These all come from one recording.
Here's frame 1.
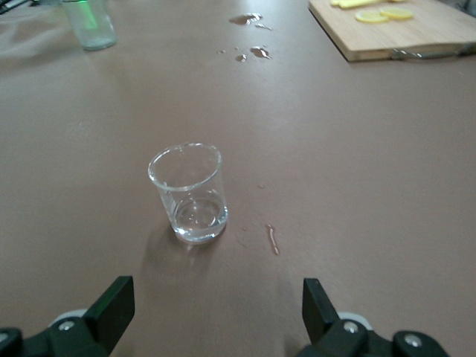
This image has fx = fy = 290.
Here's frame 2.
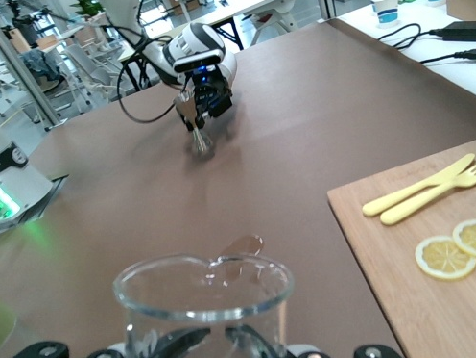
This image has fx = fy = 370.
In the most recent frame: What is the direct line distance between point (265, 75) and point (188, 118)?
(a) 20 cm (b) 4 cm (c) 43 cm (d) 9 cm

c

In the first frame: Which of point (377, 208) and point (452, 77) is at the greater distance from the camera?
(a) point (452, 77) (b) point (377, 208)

a

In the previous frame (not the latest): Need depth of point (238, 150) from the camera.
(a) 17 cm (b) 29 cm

b

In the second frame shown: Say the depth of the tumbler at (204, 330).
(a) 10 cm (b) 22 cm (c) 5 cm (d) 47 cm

a

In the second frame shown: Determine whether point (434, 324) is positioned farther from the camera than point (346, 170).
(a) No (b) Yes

a

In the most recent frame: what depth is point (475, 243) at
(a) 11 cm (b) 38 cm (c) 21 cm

b

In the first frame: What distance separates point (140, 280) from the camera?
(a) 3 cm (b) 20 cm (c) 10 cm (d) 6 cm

b

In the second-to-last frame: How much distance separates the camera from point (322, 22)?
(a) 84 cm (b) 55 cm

b

